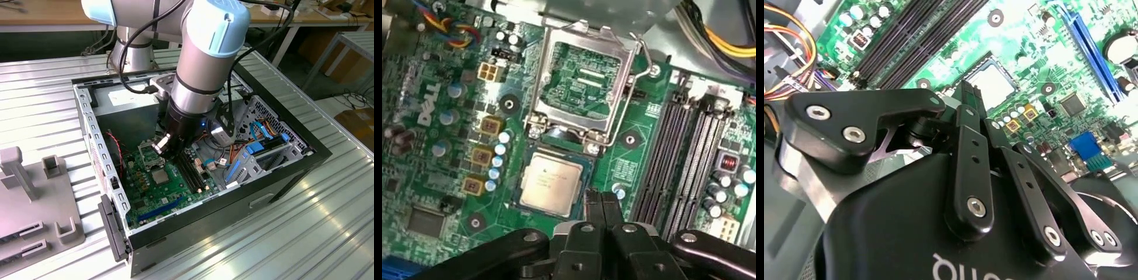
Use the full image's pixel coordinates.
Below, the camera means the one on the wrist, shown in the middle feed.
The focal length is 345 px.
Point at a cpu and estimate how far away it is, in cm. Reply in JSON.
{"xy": [548, 181], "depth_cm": 20.0}
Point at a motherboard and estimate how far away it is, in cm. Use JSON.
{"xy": [442, 141], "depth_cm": 20.5}
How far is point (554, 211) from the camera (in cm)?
20.2
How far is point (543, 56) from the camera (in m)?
0.184
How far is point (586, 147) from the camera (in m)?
0.205
